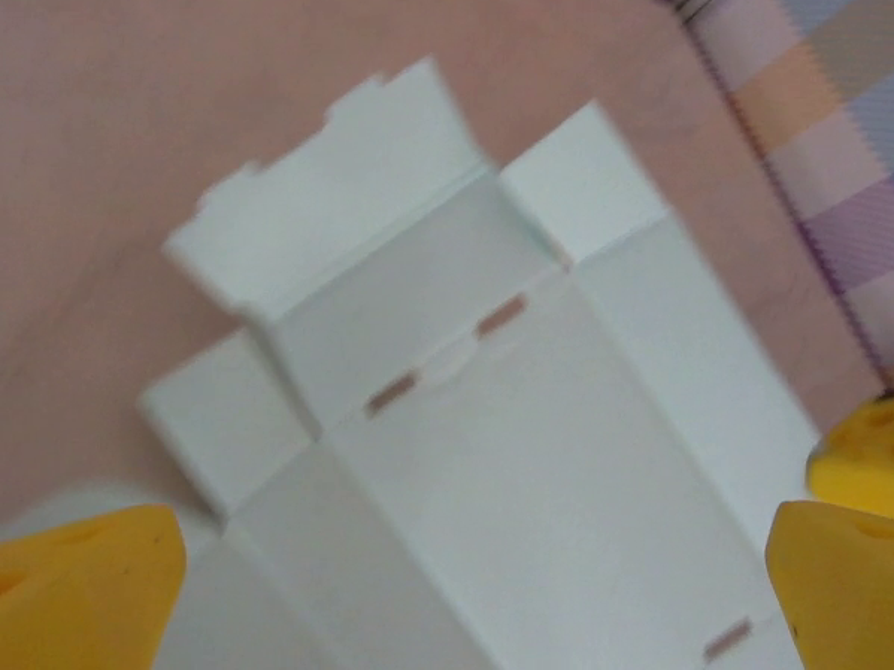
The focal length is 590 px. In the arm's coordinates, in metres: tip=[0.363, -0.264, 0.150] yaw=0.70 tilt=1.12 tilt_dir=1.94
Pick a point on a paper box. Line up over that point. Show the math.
Paper box: at (491, 402)
Where the gripper would land: (240, 608)
Gap right in the image ~ 0.054 m
Gap up in the image ~ 0.061 m
Image right, in the arm's axes = (cos(yaw), sin(yaw)) = (cos(0.70), sin(0.70)) = (0.765, 0.644)
Image up, in the arm's axes = (-sin(yaw), cos(yaw)) = (-0.644, 0.765)
Move = gap right * image right + gap up * image up = 0.054 * (0.765, 0.644) + 0.061 * (-0.644, 0.765) = (0.002, 0.081) m
Goal = tip + move = (0.363, -0.264) + (0.002, 0.081) = (0.365, -0.183) m
Length of the move = sqrt(0.002**2 + 0.081**2) = 0.081 m
Lined up already (within 0.02 m)? 0.081 >= 0.02, so no
